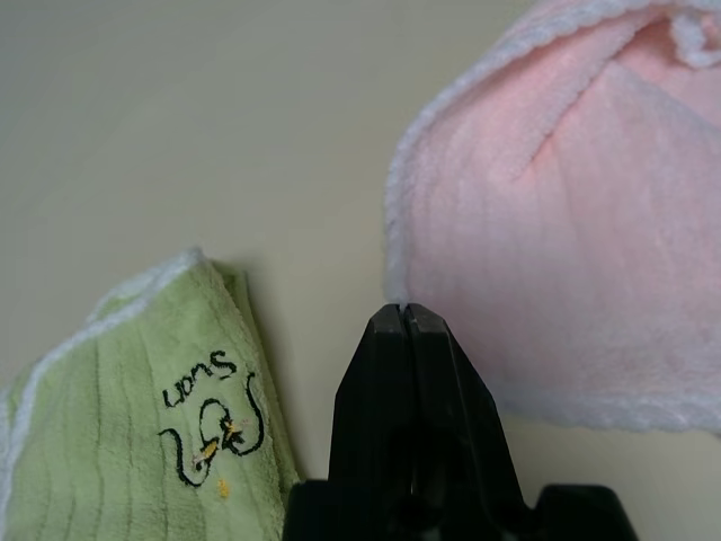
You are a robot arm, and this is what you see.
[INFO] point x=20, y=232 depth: 0.341 meters
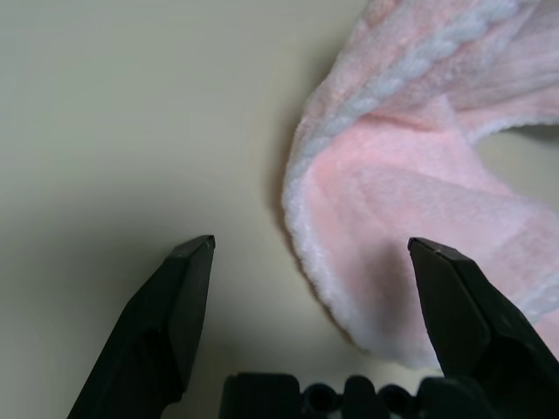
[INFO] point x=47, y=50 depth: 0.125 meters
